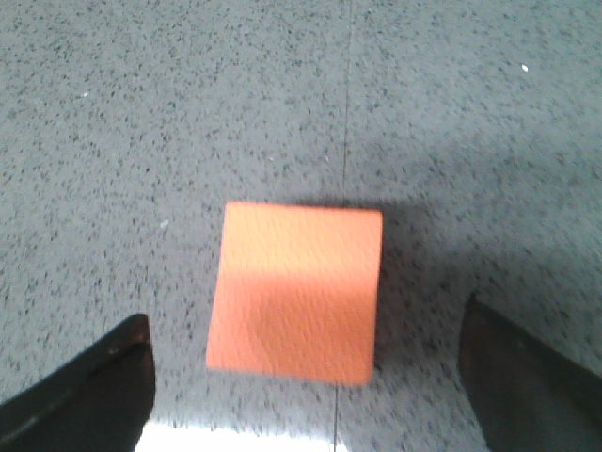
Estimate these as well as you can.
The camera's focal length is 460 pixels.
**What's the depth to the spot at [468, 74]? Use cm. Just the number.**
24.5

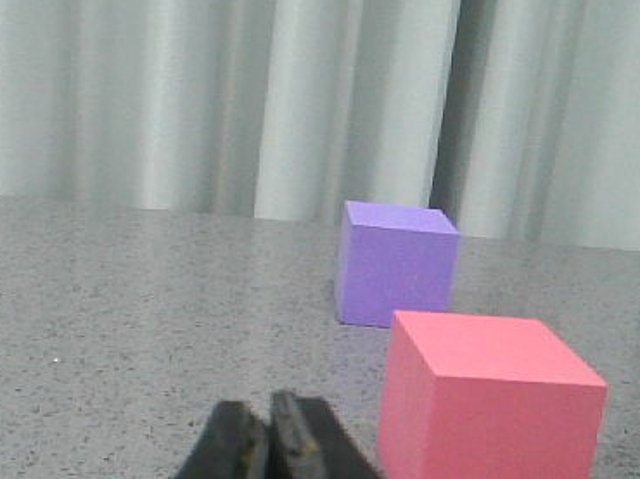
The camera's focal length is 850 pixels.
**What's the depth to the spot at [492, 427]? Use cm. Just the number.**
28.9

